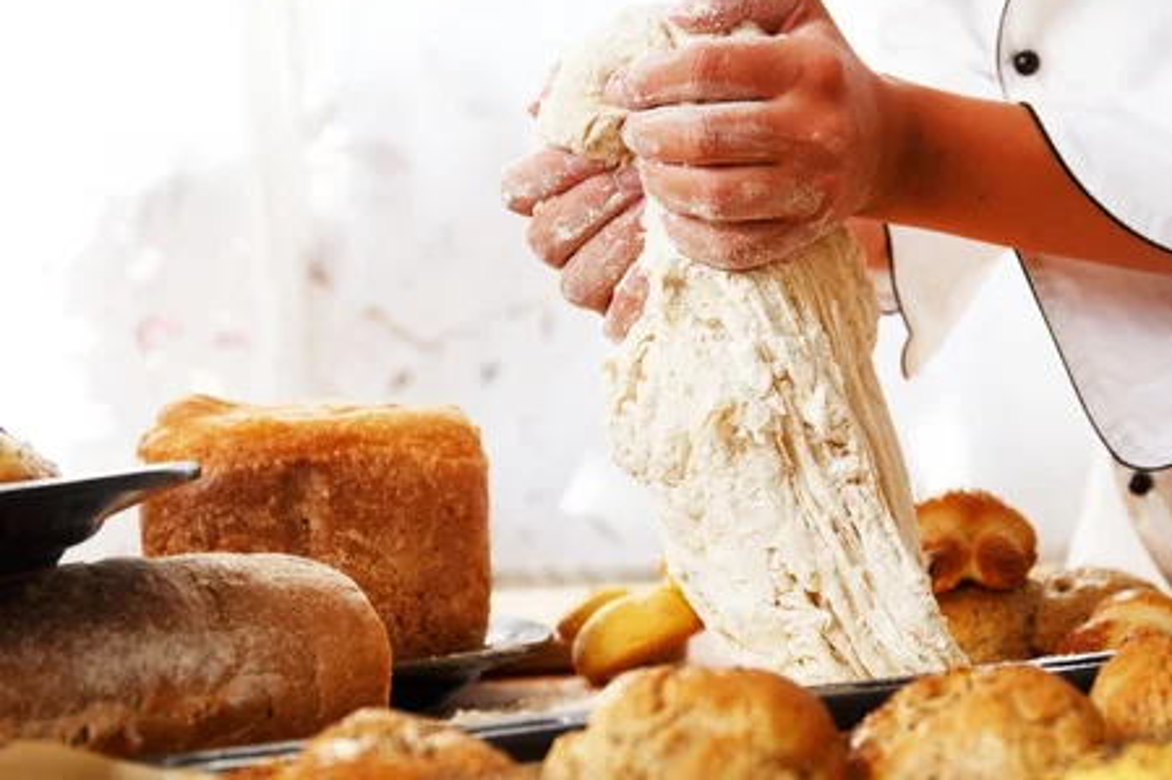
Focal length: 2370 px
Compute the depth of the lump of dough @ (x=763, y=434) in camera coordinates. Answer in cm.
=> 107.1
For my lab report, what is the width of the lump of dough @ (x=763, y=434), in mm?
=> 116
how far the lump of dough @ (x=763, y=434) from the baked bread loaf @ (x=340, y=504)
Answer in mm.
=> 287
